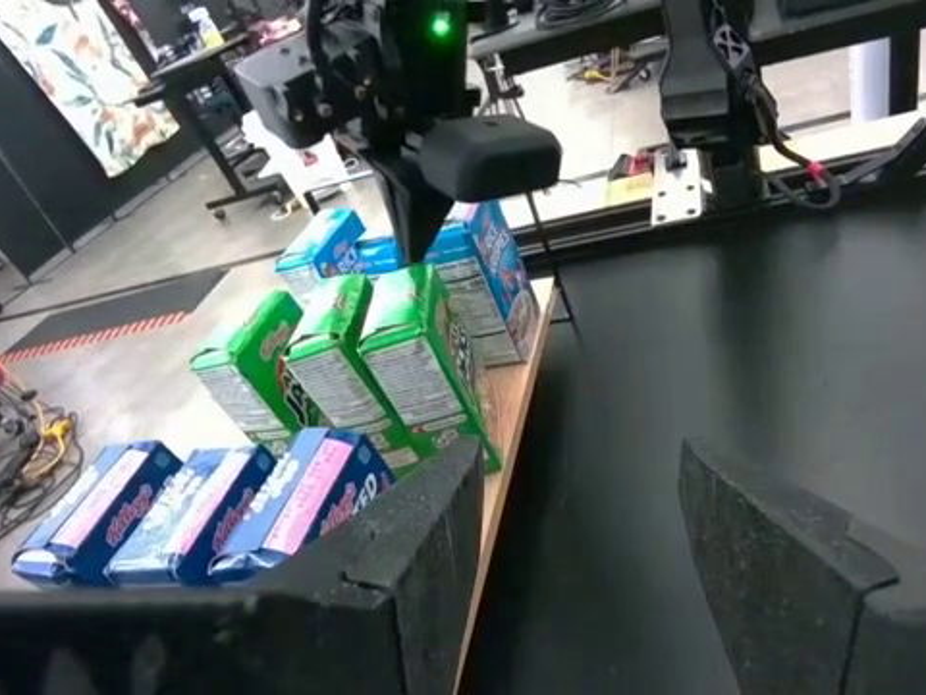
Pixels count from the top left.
The off-center distance of the blue cereal box at (166, 553) from the gripper centerline is 0.158 m left.
The Euclidean distance from the gripper fingertips to the green cereal box at (415, 348) is 0.235 m.
Counting only the direction the gripper points, the blue cereal box at (166, 553) is ahead of the jaw tips by 0.114 m.
